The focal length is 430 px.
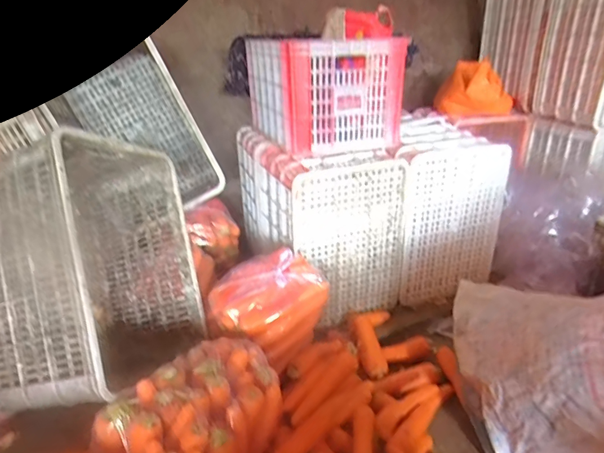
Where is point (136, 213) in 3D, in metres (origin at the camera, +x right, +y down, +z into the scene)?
(-0.460, -0.037, 1.210)

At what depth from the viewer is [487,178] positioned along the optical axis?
1390 mm

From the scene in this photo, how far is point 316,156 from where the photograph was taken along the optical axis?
129.6cm

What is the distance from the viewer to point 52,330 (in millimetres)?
826

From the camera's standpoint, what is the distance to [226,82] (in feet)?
5.816

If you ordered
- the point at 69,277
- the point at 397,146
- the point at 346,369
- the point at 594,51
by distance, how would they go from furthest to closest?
the point at 594,51, the point at 397,146, the point at 346,369, the point at 69,277

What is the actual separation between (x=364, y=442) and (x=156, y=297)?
63.8cm

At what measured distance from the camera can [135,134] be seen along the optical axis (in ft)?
5.590

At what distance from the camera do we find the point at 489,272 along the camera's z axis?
5.160ft

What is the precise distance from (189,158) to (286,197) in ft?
2.190

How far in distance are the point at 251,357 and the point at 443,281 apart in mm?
797

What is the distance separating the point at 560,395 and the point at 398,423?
0.365m

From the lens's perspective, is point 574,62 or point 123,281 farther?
point 574,62

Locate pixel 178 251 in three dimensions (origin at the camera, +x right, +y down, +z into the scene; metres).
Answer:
(-0.328, 0.065, 1.154)

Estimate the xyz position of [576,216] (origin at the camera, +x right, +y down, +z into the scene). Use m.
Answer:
(1.040, -0.037, 1.649)

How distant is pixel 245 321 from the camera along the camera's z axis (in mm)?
1010

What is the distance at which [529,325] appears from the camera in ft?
2.794

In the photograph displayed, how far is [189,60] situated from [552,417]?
68.71 inches

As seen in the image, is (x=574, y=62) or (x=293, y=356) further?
(x=574, y=62)

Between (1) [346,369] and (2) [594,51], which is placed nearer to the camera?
(1) [346,369]

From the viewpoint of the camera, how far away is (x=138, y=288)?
1192 millimetres

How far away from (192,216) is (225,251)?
166 mm

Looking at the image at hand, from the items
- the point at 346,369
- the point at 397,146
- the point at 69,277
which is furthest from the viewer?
the point at 397,146
